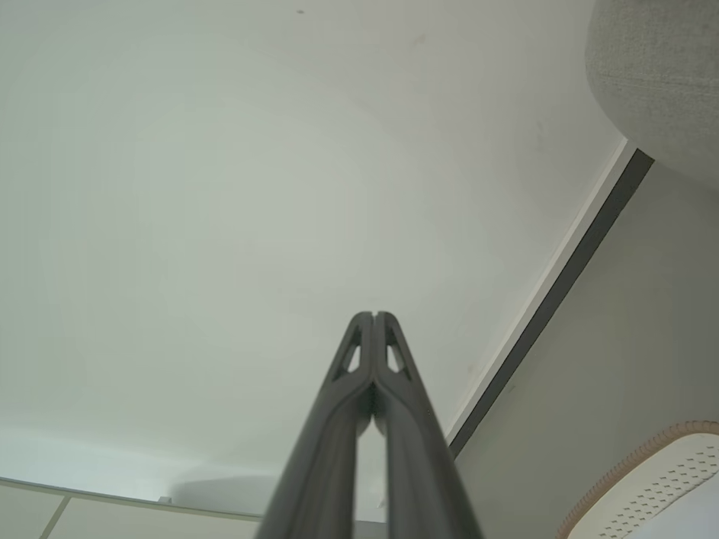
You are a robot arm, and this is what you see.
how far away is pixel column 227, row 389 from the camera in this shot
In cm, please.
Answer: About 83.6 cm from the camera.
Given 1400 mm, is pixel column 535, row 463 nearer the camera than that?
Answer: yep
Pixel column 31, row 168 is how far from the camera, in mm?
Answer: The depth is 595 mm.
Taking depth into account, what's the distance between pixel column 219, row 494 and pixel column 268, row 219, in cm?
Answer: They're about 87.0 cm apart.
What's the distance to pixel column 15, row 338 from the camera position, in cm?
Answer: It's roughly 75.0 cm from the lens.
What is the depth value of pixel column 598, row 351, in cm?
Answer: Its depth is about 61.3 cm.
